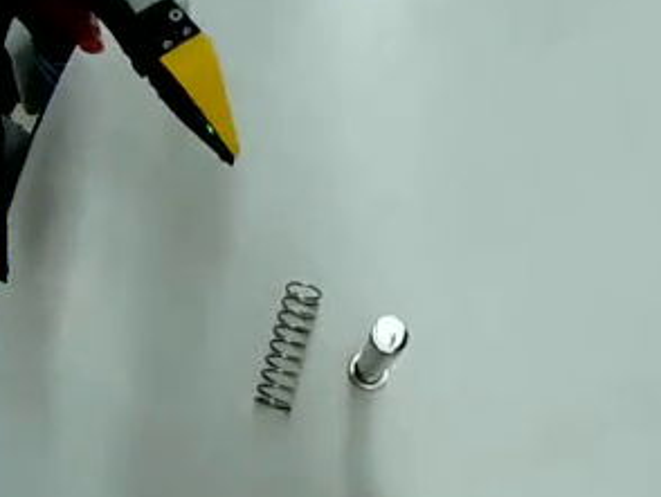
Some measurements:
Does the loose spring at x=288, y=345 appear closer to the camera than the spot at x=360, y=61 in this picture?
Yep
How far is the spot at x=142, y=473 away from the loose spring at x=288, y=345?
I get 8.3 centimeters.
Measure how far the spot at x=493, y=363 and the spot at x=129, y=212 are from each other.
18.6 centimeters
Along the viewing direction, how far away is the spot at x=129, y=212?
Roughly 22.0 centimeters.
I'm trying to figure out if the spot at x=165, y=212 or the spot at x=142, y=473 is closer to the camera. Which?
The closer one is the spot at x=142, y=473.
If you stretched a string from the spot at x=360, y=61 straight to the spot at x=68, y=205, how long would it be?
Looks like 18.2 centimeters.
So which is further, the spot at x=493, y=363 or the spot at x=551, y=217?
Farther: the spot at x=551, y=217
